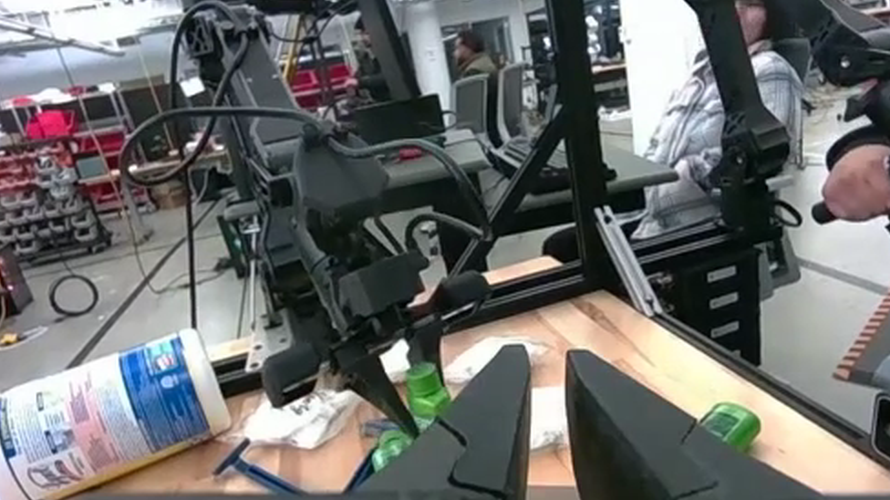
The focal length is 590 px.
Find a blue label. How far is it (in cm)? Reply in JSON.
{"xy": [155, 378], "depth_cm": 52.4}
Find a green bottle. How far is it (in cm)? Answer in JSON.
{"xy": [427, 396], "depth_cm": 43.1}
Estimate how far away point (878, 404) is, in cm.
38.1
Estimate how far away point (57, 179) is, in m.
4.589
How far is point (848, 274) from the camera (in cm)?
260.6
